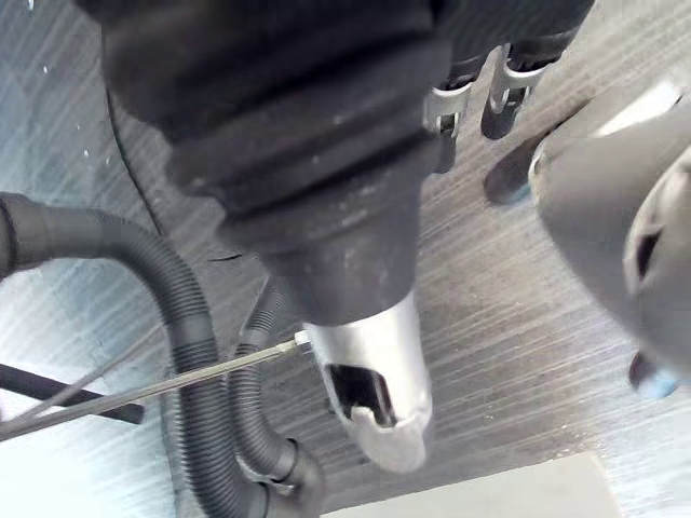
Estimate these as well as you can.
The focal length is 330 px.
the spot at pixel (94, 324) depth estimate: 88 cm
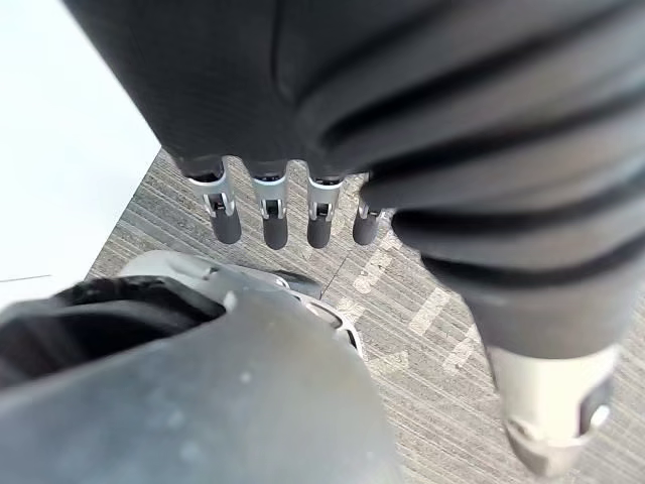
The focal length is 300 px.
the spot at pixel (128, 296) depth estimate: 14 cm
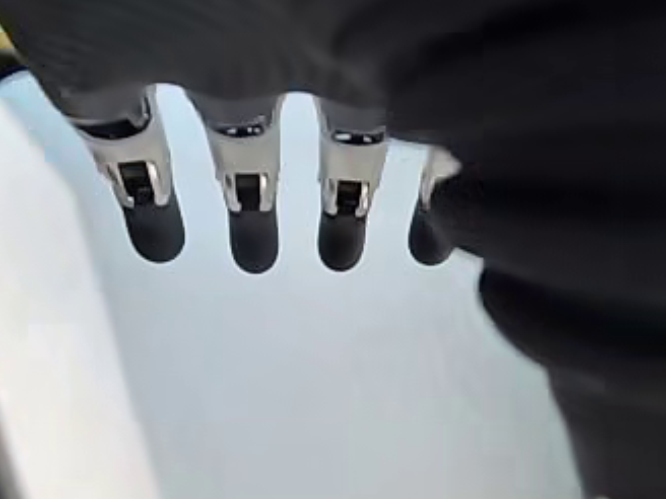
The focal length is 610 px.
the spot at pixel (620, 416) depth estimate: 8 cm
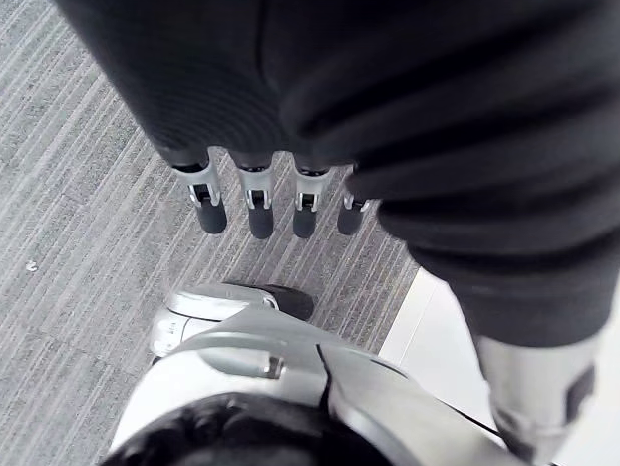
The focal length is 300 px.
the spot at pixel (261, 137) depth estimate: 9 cm
